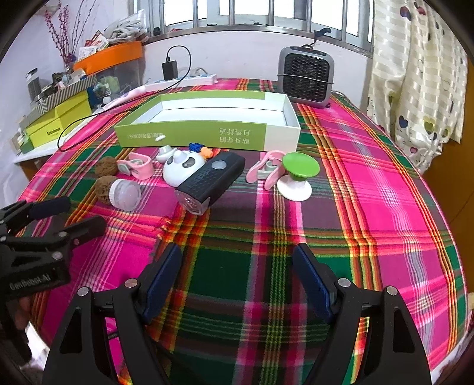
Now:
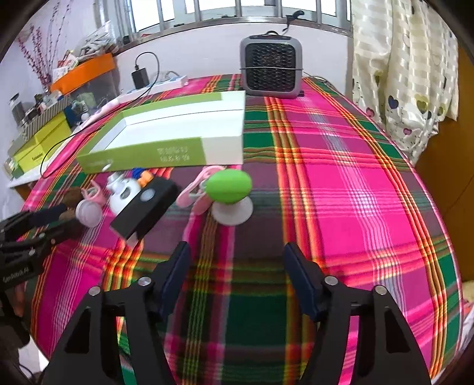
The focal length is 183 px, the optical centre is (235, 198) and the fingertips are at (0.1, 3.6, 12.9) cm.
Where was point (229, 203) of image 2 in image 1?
[297, 182]
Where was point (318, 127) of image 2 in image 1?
[347, 135]
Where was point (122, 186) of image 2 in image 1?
[184, 155]
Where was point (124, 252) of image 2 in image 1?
[185, 220]
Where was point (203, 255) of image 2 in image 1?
[278, 224]
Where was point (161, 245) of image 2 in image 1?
[231, 213]
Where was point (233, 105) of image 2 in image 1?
[273, 105]
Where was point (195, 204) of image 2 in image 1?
[264, 180]
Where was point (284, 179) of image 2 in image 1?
[329, 171]
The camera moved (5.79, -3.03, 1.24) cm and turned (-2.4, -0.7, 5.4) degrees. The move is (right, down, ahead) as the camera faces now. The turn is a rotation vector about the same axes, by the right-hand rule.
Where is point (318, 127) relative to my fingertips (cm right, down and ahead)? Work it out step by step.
Same point in image 1: (347, 135)
Lens distortion: too large to triangulate
Estimated depth ≈ 22.6 cm
Right of the camera ≈ 11.7 cm
Down from the camera ≈ -10.1 cm
Offset = (right, down, depth) - fingertips = (11.7, -10.1, 22.6) - (0.1, 3.6, 12.9) = (11.6, -13.7, 9.7) cm
Between the fingers? no
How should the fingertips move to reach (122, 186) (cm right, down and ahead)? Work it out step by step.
Same point in image 1: (184, 155)
Lens distortion: too large to triangulate
Estimated depth ≈ 15.0 cm
Right of the camera ≈ -10.8 cm
Down from the camera ≈ -1.2 cm
Offset = (right, down, depth) - fingertips = (-10.8, -1.2, 15.0) - (0.1, 3.6, 12.9) = (-10.9, -4.8, 2.1) cm
Between the fingers? no
